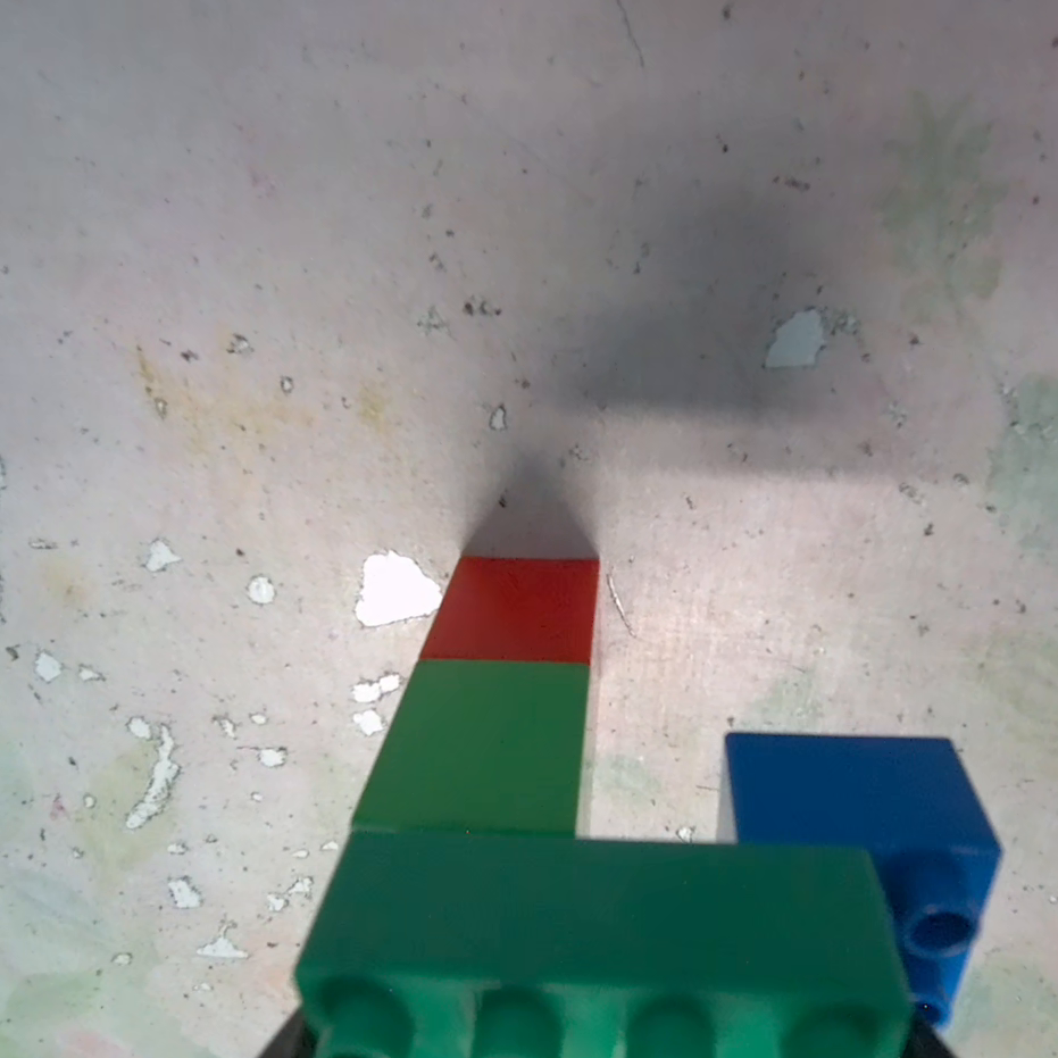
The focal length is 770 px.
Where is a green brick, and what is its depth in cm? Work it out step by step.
Pixel: (477, 761)
Opposite edges: (383, 743), (582, 750)
Apparent size = √((582 − 383)² + (750 − 743)²) = 199 px
Real size ≈ 3.2 cm
Depth = focal length × real size / apparent size = 770 × 3.2 / 199 = 12.4 cm
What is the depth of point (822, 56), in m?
0.13
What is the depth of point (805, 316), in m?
0.15
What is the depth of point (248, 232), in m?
0.14
